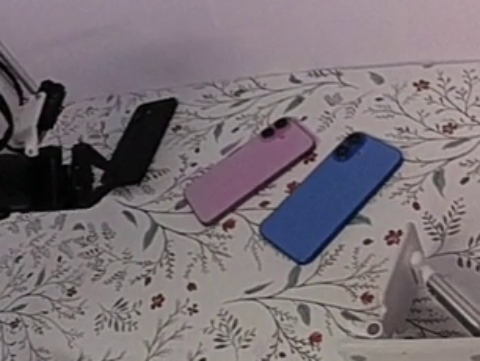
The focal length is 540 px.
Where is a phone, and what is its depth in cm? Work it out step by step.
Position in the image: (308, 220)
Opposite edges: (279, 248), (385, 143)
Apparent size = sqrt((385 - 279)**2 + (248 - 143)**2) = 149 px
Physical size ~ 14.5 cm
Depth = focal length * physical size / apparent size = 540 * 14.5 / 149 = 52.6 cm
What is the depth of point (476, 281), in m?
0.391
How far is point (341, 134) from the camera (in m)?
0.553
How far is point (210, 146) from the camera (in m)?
0.630
